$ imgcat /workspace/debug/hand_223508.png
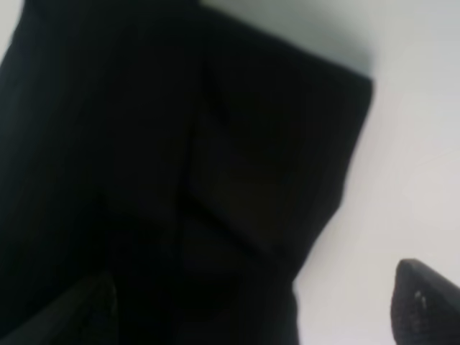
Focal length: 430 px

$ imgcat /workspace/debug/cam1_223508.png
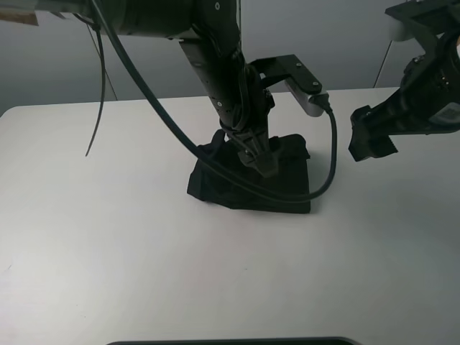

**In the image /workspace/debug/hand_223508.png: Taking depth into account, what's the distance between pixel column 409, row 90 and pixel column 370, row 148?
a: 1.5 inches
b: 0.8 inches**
a: 1.5 inches

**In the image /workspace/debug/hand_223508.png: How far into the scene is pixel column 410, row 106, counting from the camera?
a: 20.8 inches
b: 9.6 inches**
b: 9.6 inches

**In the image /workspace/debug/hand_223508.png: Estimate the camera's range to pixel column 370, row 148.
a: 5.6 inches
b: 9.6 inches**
b: 9.6 inches

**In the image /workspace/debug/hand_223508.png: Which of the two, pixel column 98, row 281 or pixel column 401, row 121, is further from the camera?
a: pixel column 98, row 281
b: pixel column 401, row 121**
b: pixel column 401, row 121

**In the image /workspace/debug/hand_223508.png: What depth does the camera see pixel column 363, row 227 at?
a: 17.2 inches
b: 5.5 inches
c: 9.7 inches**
c: 9.7 inches

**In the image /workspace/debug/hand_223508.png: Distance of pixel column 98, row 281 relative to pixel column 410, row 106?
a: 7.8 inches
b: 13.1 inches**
a: 7.8 inches

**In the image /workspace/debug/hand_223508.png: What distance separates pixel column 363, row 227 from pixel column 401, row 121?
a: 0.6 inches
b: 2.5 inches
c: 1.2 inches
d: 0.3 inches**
b: 2.5 inches

